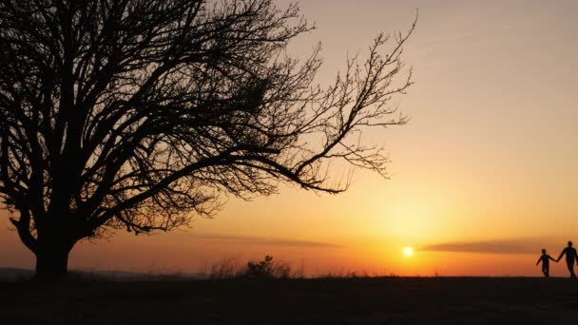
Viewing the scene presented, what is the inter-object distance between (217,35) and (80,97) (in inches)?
150

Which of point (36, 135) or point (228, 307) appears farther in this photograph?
point (36, 135)

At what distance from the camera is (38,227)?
16.1 metres

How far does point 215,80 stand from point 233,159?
2153 millimetres

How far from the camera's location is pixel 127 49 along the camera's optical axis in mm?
15117

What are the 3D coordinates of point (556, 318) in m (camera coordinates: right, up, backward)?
(4.88, -2.85, -11.30)

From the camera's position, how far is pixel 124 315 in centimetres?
1125

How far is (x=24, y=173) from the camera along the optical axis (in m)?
16.0

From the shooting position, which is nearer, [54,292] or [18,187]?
[54,292]

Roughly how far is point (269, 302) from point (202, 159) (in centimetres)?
483

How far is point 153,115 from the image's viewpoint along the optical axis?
611 inches

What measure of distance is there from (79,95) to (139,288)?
531 centimetres

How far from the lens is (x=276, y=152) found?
15508mm

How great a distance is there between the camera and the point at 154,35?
612 inches

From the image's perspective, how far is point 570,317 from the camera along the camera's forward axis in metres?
11.4

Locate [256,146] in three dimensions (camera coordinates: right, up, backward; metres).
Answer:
(-0.82, 0.39, -15.46)

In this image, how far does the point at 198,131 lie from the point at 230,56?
2204mm

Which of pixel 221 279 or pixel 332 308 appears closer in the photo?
pixel 332 308

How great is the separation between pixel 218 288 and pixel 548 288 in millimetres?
8008

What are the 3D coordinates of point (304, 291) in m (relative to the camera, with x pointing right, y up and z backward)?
(0.34, -2.83, -13.60)

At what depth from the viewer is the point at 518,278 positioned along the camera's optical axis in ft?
56.6
